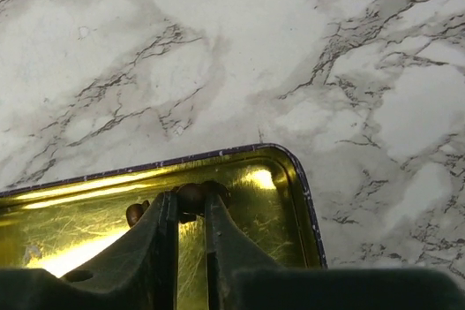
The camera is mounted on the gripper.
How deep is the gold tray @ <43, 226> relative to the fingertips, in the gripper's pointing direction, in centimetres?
1.5 cm

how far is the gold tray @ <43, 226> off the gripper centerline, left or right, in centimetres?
7.7 cm to the left

